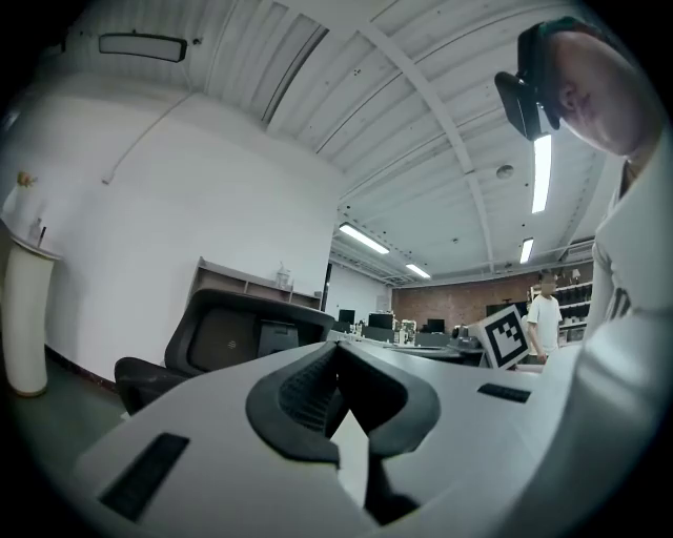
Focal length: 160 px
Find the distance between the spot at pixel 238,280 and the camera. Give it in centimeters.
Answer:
97.3
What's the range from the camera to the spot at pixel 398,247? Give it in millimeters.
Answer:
3766
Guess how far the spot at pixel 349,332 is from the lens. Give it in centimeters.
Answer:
376.9
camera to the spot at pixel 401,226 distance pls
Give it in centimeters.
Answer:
293.7
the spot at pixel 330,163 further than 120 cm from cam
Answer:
Yes.
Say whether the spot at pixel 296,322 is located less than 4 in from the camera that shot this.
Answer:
No.
